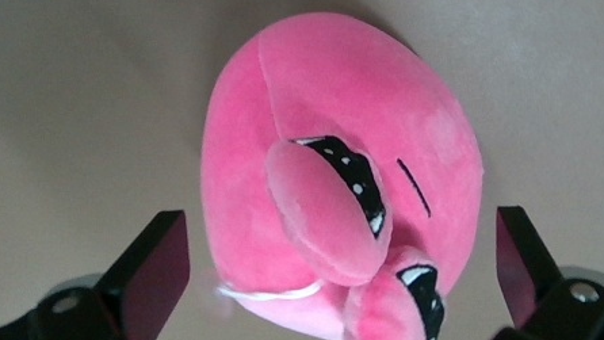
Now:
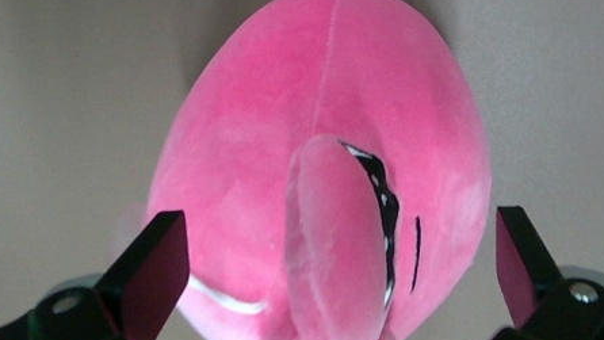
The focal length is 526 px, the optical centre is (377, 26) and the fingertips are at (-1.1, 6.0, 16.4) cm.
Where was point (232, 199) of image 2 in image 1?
[256, 224]
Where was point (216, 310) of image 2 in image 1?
[293, 306]
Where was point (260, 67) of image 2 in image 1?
[229, 123]
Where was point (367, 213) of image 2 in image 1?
[319, 174]
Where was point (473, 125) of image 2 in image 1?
[408, 70]
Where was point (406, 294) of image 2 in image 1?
[426, 218]
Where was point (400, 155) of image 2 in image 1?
[356, 124]
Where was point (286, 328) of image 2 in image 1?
[341, 288]
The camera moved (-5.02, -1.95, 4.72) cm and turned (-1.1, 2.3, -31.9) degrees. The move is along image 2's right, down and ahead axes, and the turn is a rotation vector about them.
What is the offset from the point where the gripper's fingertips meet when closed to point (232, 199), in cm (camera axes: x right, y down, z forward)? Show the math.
In image 1: (256, 224)
Lens distortion: small
With the camera's turn undone = (256, 224) rotated by (1.1, -2.3, 31.9) degrees = (151, 116)
Shift in y = 116 - 199 = -83 px
Pixels from centre = 116 - 26 = 90 px
Depth = (focal length · move down - pixels from centre · move ahead) / shift = (526 · (-1.95) - 90 · 4.72) / (-83) = (-1025.7 - 424.8) / (-83) = -1450.5 / (-83) = 17.5 cm
Right of the camera = (x - centre x) · depth / focal length = (232 - 377) · 17.5 / 526 = -4.8 cm
Down from the camera = (y - centre y) · depth / focal length = (199 - 26) · 17.5 / 526 = 5.8 cm
From the fingertips = (right, down, depth) - fingertips = (-4.8, 5.8, 17.5) - (-1.1, 6.0, 16.4) = (-3.7, -0.2, 1.1) cm
Would the fingertips close on that exact spot? maybe
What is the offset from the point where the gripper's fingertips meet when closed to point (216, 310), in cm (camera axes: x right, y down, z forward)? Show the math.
In image 1: (293, 306)
Lens distortion: small
With the camera's turn undone = (293, 306) rotated by (1.1, -2.3, 31.9) degrees = (139, 205)
Shift in y = 205 - 310 = -105 px
Pixels from centre = 205 - 26 = 179 px
Depth = (focal length · move down - pixels from centre · move ahead) / shift = (526 · (-1.95) - 179 · 4.72) / (-105) = (-1025.7 - 844.88) / (-105) = -1870.58 / (-105) = 17.8 cm
Right of the camera = (x - centre x) · depth / focal length = (216 - 377) · 17.8 / 526 = -5.4 cm
Down from the camera = (y - centre y) · depth / focal length = (310 - 26) · 17.8 / 526 = 9.6 cm
From the fingertips = (right, down, depth) - fingertips = (-5.4, 9.6, 17.8) - (-1.1, 6.0, 16.4) = (-4.3, 3.6, 1.4) cm
Would the fingertips close on that exact spot? no
